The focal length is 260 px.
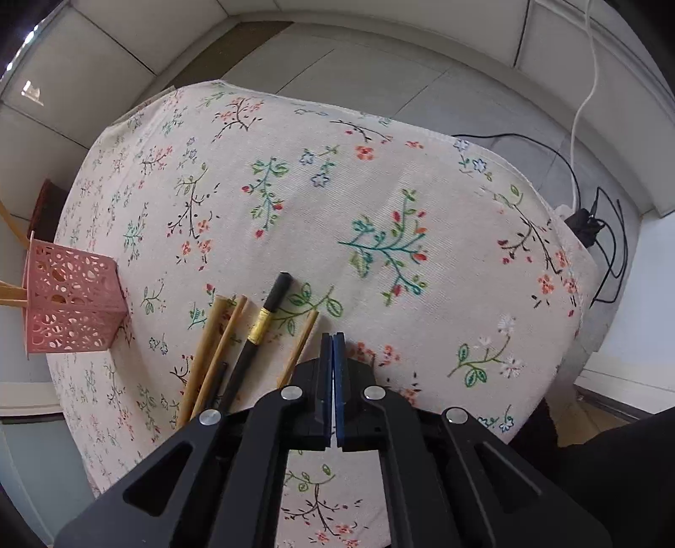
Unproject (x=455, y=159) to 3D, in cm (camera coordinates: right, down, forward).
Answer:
(7.7, -7.5, 13.7)

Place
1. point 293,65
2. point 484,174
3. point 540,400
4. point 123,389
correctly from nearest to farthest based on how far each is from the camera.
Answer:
1. point 540,400
2. point 484,174
3. point 123,389
4. point 293,65

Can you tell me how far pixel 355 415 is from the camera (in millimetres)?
72

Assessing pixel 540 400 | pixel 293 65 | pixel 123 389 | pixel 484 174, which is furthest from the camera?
pixel 293 65

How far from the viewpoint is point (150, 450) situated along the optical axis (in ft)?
0.488

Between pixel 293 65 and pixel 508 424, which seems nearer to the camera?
pixel 508 424

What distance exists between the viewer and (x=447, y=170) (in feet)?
0.401

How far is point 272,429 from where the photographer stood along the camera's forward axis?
60 mm

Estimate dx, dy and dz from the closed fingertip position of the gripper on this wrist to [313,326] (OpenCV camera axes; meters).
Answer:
(-0.011, -0.013, -0.003)

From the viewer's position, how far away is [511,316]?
0.101 m

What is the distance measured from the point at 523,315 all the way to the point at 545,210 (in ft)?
0.200

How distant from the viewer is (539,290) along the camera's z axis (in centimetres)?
9.8

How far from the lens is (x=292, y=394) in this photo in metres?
0.075

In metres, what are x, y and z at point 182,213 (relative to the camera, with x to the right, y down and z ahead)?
(-0.110, -0.048, 0.164)

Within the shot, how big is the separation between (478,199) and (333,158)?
3.21 inches

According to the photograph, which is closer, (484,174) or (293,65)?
(484,174)

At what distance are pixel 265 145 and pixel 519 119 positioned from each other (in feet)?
1.683

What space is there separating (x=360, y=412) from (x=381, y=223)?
87 millimetres

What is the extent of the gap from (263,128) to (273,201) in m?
0.062

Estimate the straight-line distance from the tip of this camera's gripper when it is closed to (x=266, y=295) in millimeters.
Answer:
46

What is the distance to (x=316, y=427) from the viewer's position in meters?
0.067

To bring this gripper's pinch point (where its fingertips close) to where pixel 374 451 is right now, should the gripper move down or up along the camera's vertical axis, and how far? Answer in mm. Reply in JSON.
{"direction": "down", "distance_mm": 51}

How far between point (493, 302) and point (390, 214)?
0.066m

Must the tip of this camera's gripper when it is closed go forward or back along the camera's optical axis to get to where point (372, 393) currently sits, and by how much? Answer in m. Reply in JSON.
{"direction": "back", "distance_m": 0.053}

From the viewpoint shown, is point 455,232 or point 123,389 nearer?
point 455,232

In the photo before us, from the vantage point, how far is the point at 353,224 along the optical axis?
0.128 metres

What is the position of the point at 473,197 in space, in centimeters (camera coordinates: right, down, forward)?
(7.1, -4.1, 11.3)
